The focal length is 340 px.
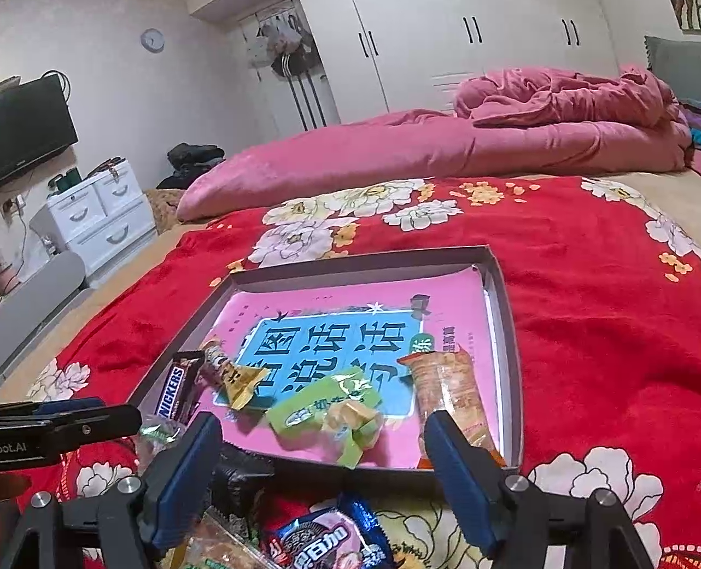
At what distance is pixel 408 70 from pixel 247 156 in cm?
202.6

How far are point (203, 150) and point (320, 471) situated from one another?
242.8cm

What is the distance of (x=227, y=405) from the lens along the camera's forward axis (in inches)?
9.88

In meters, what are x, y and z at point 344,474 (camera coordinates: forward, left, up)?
(0.157, 0.002, -0.099)

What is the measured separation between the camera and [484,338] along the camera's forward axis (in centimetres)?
24.4

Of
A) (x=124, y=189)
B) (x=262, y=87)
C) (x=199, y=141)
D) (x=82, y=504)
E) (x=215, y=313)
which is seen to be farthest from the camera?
(x=262, y=87)

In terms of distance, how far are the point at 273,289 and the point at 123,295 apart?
335mm

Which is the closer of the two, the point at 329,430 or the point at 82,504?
the point at 82,504

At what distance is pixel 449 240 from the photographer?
37.2cm

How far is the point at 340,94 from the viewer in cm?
240.6

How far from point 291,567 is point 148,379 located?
22.2cm

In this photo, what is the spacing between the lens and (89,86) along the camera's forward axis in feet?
4.50

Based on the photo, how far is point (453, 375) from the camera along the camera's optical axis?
193 mm

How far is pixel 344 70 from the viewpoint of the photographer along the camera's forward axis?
2.28 metres

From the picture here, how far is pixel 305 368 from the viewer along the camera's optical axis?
0.878 feet

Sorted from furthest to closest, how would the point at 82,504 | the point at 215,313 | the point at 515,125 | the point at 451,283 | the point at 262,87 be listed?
the point at 262,87
the point at 515,125
the point at 215,313
the point at 451,283
the point at 82,504

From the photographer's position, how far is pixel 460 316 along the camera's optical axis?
272 mm

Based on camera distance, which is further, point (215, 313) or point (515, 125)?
point (515, 125)

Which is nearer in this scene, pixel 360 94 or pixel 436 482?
pixel 436 482

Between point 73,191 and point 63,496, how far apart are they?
1.52 metres

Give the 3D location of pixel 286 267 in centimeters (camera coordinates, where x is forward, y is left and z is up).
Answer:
(38.0, 7.2, 2.0)

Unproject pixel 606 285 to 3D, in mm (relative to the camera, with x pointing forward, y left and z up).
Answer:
(240, -232, 8)

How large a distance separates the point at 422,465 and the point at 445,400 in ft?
0.14
